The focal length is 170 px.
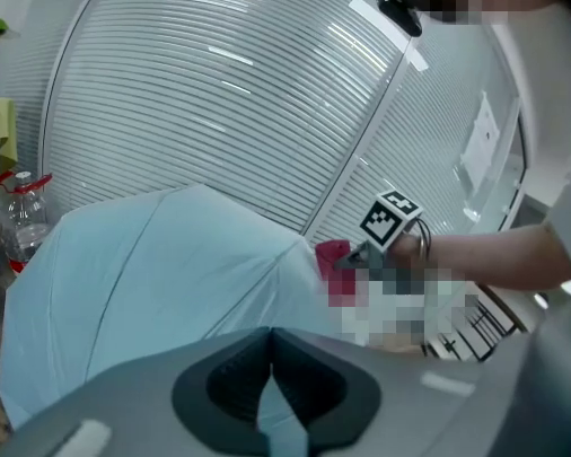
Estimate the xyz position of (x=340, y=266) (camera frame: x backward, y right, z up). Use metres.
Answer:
(-0.345, 0.115, -0.079)

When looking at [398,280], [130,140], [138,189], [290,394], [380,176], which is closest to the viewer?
[290,394]

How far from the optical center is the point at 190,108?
0.40 meters

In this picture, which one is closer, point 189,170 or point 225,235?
point 225,235

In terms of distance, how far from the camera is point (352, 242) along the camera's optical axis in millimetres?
737

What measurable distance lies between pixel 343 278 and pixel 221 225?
264 mm

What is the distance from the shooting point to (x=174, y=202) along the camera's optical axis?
25.7cm

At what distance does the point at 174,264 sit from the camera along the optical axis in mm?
196

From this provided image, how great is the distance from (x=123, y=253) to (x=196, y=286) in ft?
0.39

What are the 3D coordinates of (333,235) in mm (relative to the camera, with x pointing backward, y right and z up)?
(-698, 198, -27)

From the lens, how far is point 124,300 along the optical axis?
0.14m

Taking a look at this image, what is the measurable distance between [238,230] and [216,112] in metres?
0.39

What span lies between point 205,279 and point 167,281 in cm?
5.1

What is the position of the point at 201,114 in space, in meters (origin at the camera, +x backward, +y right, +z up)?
(-0.416, -0.235, 0.340)

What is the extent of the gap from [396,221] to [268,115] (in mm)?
452

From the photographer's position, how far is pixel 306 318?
248 mm

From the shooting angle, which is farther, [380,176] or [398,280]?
[380,176]

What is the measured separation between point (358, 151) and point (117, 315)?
713mm

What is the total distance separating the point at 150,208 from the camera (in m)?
0.23

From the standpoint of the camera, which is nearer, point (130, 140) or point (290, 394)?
point (290, 394)

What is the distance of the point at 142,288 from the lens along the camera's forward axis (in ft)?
0.52

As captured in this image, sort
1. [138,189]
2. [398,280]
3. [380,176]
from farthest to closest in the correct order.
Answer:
1. [380,176]
2. [138,189]
3. [398,280]

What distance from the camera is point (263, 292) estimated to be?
233 millimetres
